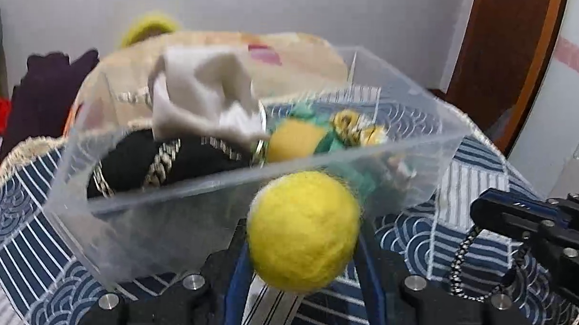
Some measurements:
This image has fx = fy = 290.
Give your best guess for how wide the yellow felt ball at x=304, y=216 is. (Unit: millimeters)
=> Around 40 mm, I'd say.
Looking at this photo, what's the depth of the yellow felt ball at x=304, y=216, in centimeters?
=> Looks like 9.6 cm.
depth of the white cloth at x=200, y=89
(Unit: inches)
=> Maybe 5.2 in.
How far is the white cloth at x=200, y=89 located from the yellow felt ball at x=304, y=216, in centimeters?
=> The distance is about 8.0 cm.
